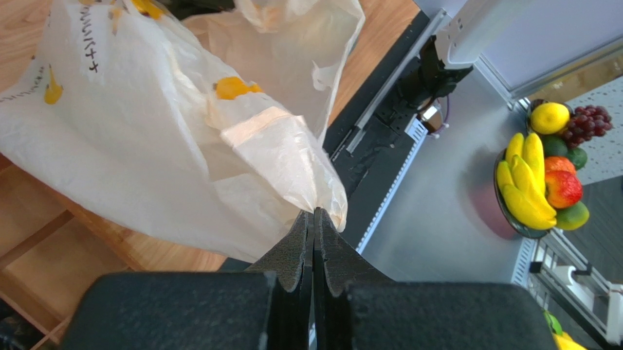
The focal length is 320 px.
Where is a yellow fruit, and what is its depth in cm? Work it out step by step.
Position in the image: (550, 115)
Edges: (550, 102), (550, 133)
Size in pixels = 133 - 102 = 31 px
Physical size ≈ 7.7 cm
Depth = focal length * physical size / size in pixels = 320 * 7.7 / 31 = 79.5 cm
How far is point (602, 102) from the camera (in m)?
1.890
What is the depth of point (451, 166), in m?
0.656
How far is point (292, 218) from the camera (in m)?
0.158
